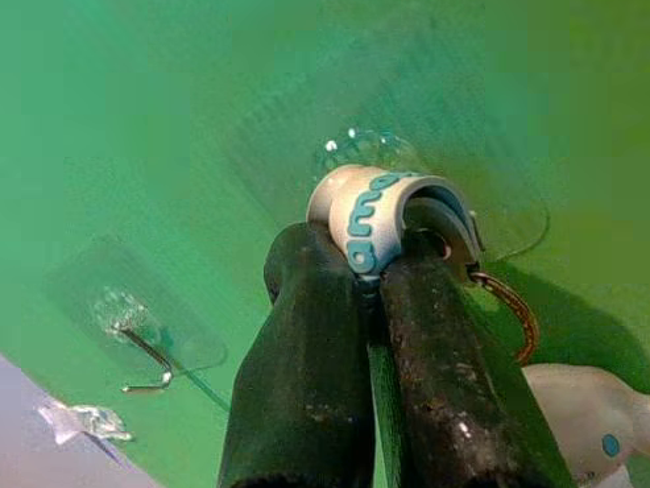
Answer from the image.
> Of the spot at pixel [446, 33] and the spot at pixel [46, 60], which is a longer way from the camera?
the spot at pixel [46, 60]
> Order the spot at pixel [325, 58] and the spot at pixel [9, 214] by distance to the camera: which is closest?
the spot at pixel [325, 58]
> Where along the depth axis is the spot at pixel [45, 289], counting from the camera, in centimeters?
20.8 cm
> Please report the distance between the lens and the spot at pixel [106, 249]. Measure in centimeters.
17.8 cm
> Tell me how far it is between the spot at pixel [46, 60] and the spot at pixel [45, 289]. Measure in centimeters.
10.5 cm
